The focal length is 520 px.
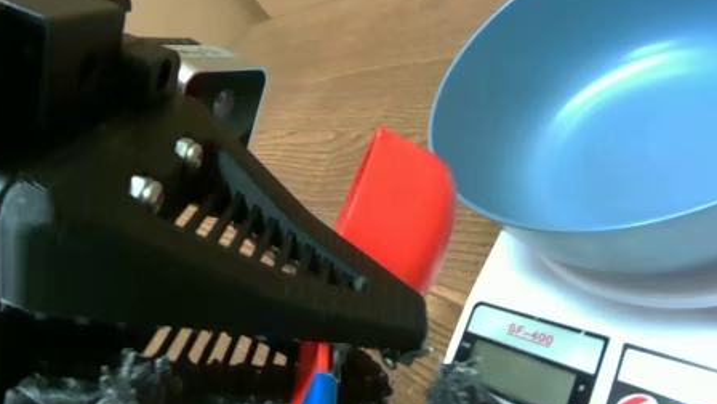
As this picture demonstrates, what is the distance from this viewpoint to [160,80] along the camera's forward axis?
0.114 m

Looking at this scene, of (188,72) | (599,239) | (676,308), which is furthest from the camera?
(676,308)

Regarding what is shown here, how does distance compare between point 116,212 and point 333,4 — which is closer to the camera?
point 116,212

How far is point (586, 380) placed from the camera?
22.9 cm

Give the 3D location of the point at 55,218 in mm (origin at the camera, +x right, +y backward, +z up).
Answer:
(-44, -70, -2)

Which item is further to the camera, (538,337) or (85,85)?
(538,337)

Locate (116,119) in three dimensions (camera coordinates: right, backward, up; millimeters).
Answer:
(-50, -101, 17)

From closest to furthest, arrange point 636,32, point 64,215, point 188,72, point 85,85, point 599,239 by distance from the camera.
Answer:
1. point 64,215
2. point 85,85
3. point 188,72
4. point 599,239
5. point 636,32

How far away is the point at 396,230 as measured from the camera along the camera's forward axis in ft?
0.409

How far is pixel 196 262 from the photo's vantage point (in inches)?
3.19

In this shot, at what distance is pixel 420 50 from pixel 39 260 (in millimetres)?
488

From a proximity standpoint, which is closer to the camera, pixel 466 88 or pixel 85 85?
pixel 85 85

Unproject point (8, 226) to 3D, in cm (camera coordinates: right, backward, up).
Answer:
(-5.0, -6.9, -0.4)

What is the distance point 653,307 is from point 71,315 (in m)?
0.226

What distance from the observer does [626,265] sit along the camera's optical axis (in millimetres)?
194

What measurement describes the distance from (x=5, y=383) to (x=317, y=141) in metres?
0.459

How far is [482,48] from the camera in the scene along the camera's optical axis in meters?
0.281

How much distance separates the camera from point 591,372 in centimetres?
22.9

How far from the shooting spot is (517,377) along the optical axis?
0.813 feet

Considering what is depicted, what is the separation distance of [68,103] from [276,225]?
45 millimetres

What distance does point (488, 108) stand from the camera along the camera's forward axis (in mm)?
286

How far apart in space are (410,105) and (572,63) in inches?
7.60

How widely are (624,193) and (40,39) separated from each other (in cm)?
25.3
